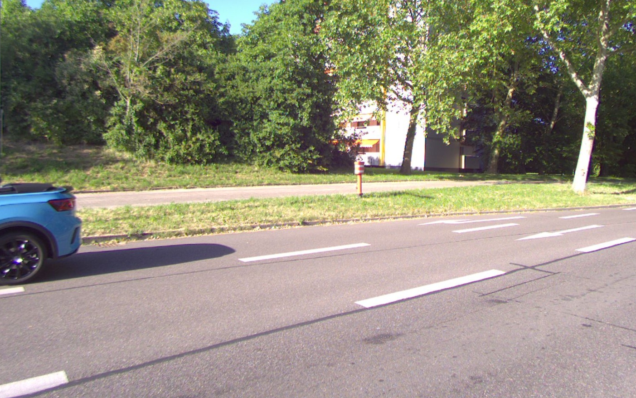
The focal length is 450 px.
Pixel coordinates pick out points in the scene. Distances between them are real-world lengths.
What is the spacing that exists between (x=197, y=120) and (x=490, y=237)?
14881 millimetres

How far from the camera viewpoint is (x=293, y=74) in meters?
22.5

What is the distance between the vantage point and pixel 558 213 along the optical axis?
607 inches

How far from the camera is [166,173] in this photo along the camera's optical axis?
18.1m

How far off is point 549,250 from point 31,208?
8.60 m

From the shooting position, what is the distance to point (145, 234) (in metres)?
9.62

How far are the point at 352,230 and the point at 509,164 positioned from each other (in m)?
31.4

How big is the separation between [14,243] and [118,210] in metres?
5.40

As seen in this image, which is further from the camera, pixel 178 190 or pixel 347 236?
pixel 178 190

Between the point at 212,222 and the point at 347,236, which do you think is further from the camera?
the point at 212,222

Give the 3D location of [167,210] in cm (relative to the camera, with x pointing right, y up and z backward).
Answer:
(-382, -27, -1159)

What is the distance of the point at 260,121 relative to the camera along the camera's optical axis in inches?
870

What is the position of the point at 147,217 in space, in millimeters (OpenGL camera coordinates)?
(-3952, -407, -10617)

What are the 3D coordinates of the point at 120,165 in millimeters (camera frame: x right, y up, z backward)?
(-7719, 1261, -17832)

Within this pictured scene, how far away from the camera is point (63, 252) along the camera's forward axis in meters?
6.17

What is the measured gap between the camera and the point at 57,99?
63.0 ft

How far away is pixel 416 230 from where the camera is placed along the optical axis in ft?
36.0

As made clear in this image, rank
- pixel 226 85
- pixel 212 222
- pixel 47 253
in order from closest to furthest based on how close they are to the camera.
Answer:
pixel 47 253
pixel 212 222
pixel 226 85

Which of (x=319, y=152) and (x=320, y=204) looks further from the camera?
(x=319, y=152)

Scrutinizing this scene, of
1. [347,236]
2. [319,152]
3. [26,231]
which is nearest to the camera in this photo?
[26,231]

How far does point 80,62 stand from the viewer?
62.0 ft

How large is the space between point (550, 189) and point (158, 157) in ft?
58.0

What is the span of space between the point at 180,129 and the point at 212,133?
4.61 ft
